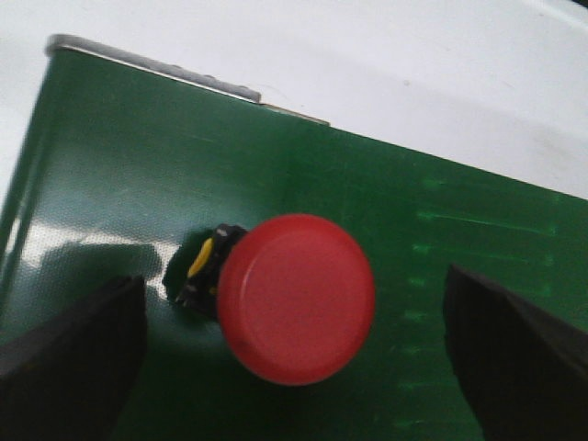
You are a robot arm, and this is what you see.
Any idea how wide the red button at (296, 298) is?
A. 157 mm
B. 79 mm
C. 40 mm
C. 40 mm
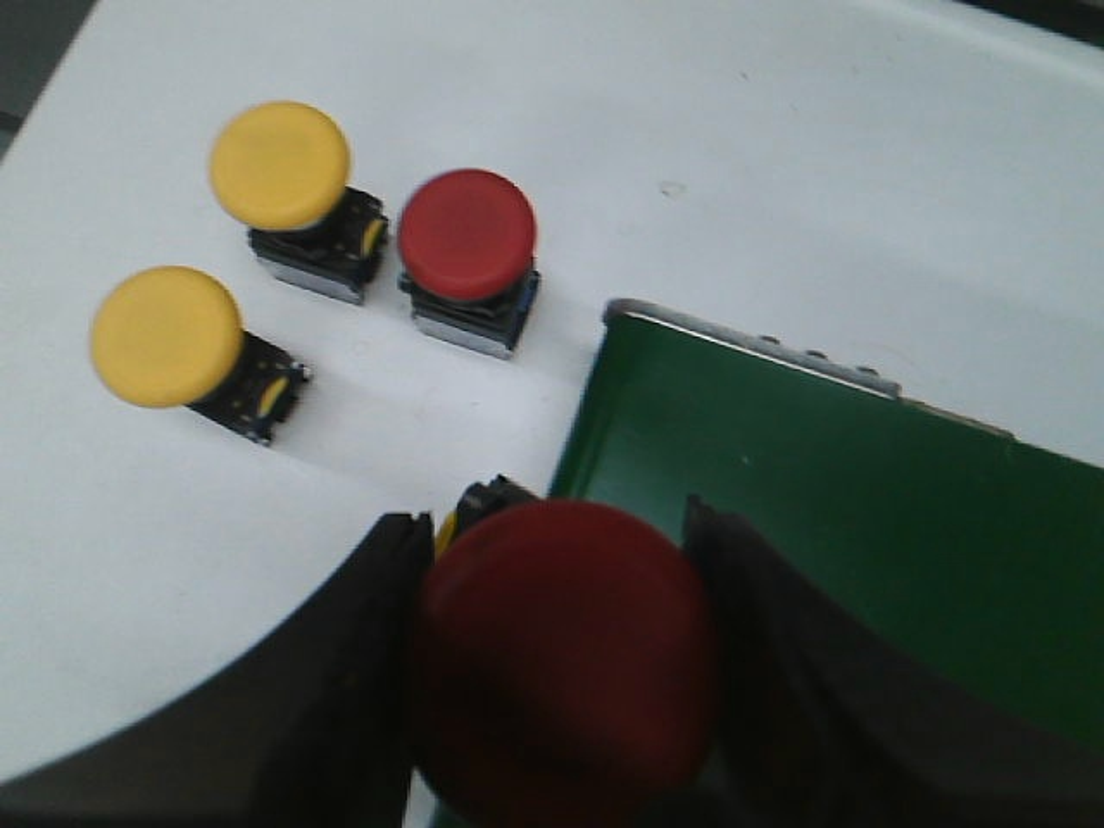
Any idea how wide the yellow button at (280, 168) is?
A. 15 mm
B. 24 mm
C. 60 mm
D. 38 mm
D. 38 mm
